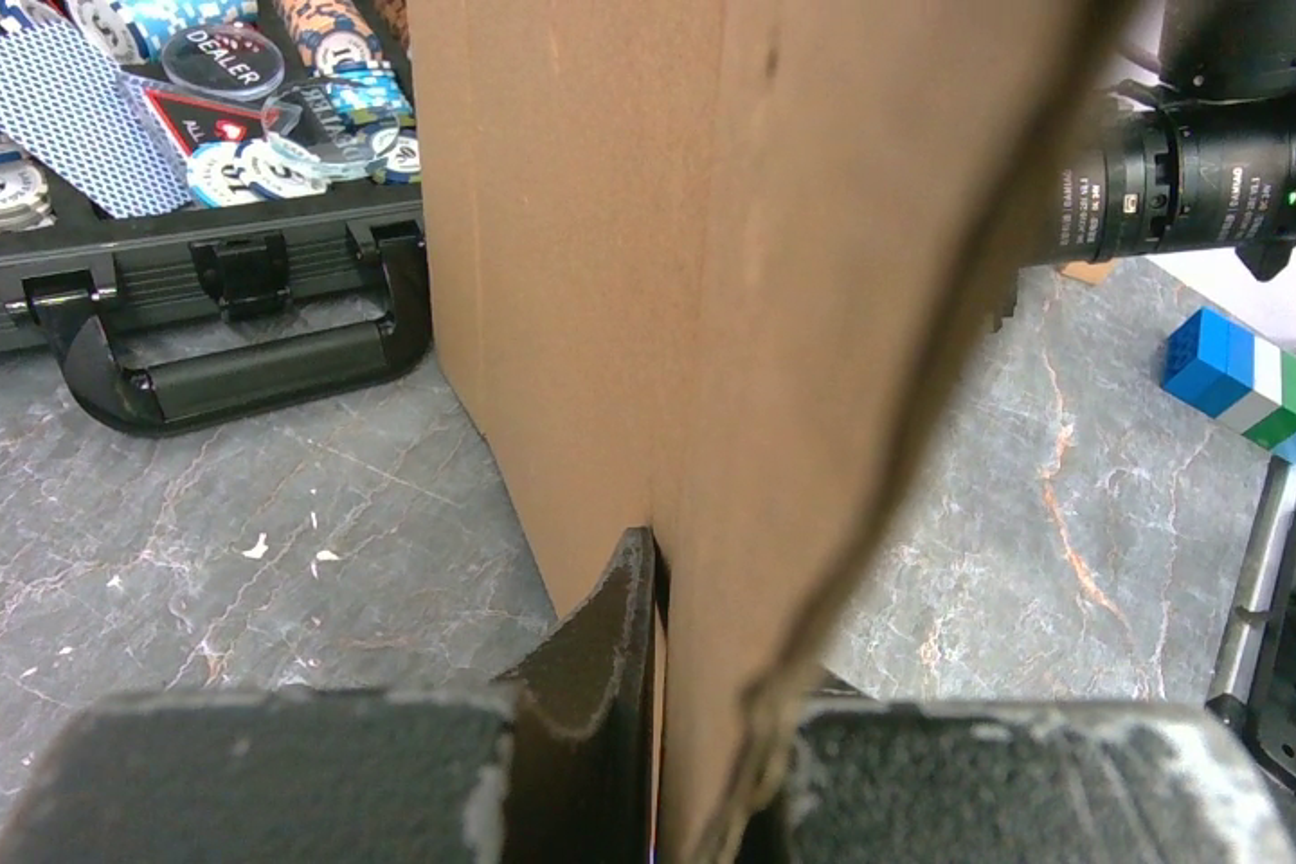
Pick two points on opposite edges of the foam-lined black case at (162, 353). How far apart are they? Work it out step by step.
Actual size ≈ 8.5 cm
Endpoints: (159, 432), (169, 214)
Apparent size = √((169 − 159)² + (432 − 214)²) = 218 px
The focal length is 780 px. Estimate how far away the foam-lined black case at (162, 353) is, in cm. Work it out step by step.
Distance from the camera = focal length × actual size ÷ apparent size = 780 × 8.5 ÷ 218 = 30.4 cm
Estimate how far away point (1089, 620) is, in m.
0.381
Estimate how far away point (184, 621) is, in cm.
27.4
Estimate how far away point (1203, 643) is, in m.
0.391
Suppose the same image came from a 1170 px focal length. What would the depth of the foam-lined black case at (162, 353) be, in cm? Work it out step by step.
Distance from the camera = focal length × actual size ÷ apparent size = 1170 × 8.5 ÷ 218 = 45.6 cm
